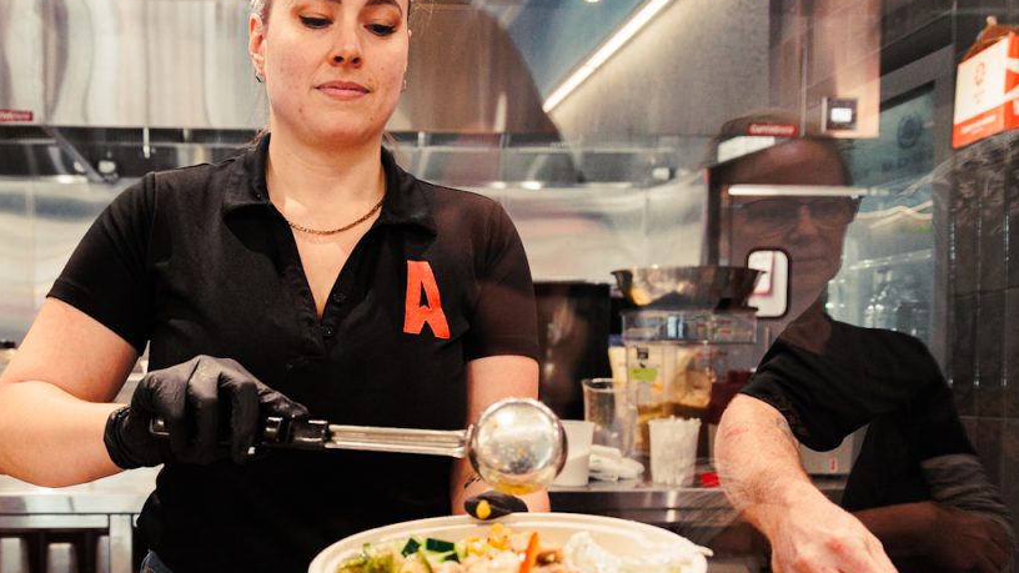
the depth at the metal ladle? Answer in a sentence.

The picture puts the metal ladle at a depth of 82.4 cm.

How far into the scene is the black nitrile glove at x=194, y=415, counting from the camera? Answer in a sentence.

The black nitrile glove at x=194, y=415 lies at roughly 83.1 cm from the camera.

Need depth of point x=990, y=91 from the camera. Answer in a sentence.

The range from the camera to point x=990, y=91 is 118.1 cm.

what is distance of point x=335, y=89 to the camera
Answer in a sentence.

The distance from the camera to point x=335, y=89 is 101.1 cm.

